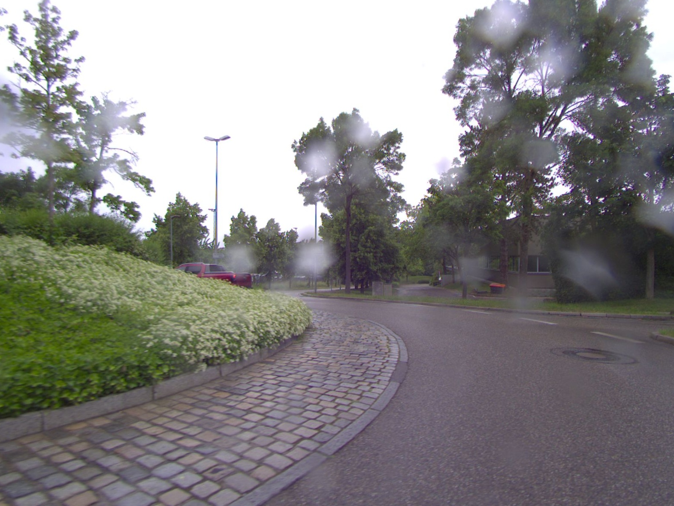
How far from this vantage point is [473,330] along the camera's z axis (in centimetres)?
921

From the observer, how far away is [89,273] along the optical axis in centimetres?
650

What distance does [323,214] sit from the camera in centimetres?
4324

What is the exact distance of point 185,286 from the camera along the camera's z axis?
679cm

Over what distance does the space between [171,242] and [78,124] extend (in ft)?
93.9

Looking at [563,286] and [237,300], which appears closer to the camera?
[237,300]

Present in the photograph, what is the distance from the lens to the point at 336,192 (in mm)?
23348

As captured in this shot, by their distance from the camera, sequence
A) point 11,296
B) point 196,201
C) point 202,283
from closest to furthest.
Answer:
point 11,296 → point 202,283 → point 196,201

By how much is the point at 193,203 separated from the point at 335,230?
14586mm

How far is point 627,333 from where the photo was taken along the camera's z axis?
30.3 feet

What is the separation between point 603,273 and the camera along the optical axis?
23.7 metres

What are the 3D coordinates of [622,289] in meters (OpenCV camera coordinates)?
(15.32, 1.87, 23.03)

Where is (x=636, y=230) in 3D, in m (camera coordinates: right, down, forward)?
(16.50, -1.21, 23.66)

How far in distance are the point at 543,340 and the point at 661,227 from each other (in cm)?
1652

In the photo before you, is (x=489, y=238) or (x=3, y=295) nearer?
(x=3, y=295)

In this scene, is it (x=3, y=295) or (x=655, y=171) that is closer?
(x=3, y=295)

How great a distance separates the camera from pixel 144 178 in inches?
536

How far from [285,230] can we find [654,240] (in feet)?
178

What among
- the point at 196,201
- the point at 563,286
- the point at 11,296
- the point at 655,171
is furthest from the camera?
the point at 196,201

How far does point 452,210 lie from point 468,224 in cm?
133

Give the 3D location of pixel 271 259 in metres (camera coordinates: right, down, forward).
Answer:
(-9.12, 0.89, 58.59)

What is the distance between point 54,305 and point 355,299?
14.5 meters

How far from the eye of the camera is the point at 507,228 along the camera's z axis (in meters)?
35.8
